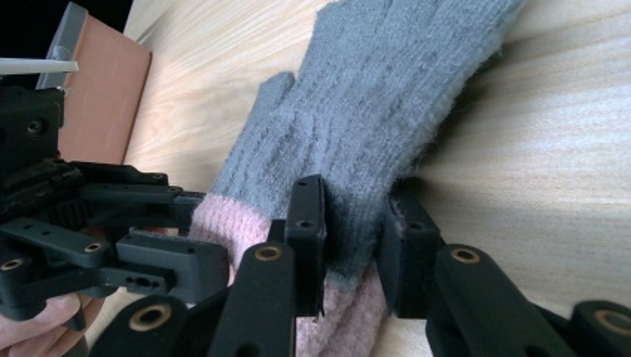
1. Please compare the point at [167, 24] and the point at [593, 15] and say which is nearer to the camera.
the point at [593, 15]
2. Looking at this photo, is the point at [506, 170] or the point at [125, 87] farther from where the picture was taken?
the point at [125, 87]
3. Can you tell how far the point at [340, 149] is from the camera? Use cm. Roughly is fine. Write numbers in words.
ten centimetres
